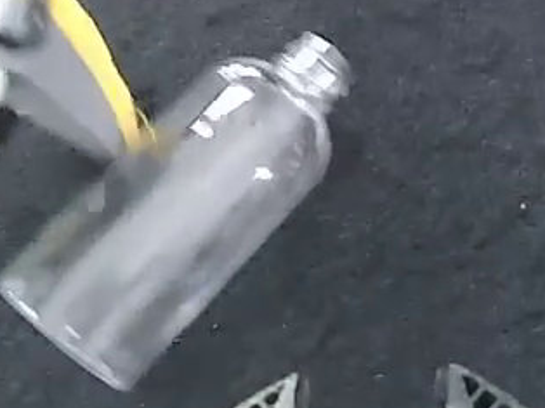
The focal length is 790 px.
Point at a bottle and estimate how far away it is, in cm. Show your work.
Pixel: (129, 264)
Opposite edges: (146, 151), (252, 253)
Size in the image = sqrt((252 - 146)^2 + (253 - 151)^2) = 147 px
Physical size: about 3.8 cm
Depth = focal length * physical size / size in the image = 790 * 3.8 / 147 = 20.4 cm
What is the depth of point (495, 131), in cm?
23.8
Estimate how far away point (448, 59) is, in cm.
24.8
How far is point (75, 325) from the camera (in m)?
0.184
